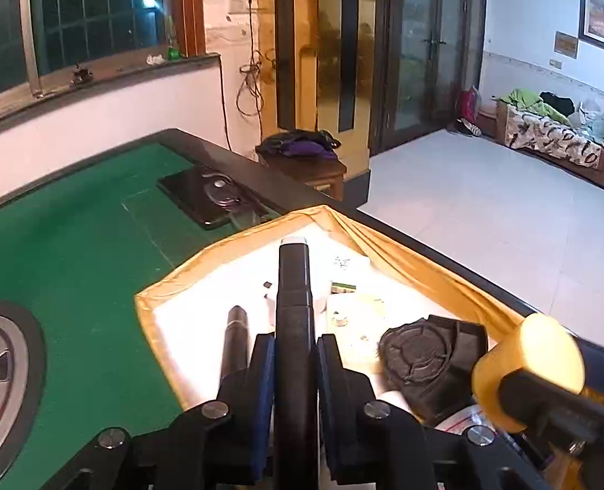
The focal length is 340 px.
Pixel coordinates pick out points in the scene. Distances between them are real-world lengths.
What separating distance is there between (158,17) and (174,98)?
1.370 ft

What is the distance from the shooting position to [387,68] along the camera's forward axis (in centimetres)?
233.8

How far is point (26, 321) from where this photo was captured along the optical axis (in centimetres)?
24.4

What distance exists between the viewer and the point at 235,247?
273mm

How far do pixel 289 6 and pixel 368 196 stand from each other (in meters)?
1.16

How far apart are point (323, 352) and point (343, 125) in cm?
160.5

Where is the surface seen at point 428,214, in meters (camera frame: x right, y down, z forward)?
(0.749, -0.182, 1.934)

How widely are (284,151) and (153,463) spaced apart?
1.29 metres

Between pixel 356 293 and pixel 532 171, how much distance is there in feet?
11.10

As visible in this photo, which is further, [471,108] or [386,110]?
[471,108]

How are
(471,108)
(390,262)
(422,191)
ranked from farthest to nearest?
(471,108)
(422,191)
(390,262)

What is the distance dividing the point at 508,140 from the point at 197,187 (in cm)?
377.8

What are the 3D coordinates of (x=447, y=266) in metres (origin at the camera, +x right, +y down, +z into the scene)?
(0.145, 0.021, 0.320)

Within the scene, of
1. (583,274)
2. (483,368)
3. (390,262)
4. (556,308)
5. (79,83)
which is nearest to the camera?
(483,368)

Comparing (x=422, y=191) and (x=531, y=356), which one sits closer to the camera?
(x=531, y=356)

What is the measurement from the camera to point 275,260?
0.28 meters

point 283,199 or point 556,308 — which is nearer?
point 283,199

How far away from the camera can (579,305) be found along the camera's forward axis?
52.15 inches

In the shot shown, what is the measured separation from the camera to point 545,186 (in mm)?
2460

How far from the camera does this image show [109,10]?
102.9 centimetres

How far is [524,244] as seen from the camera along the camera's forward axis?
1.74m

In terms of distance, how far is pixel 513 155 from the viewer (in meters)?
3.03

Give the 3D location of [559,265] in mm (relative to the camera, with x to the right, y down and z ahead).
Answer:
(1508, 103, 1584)
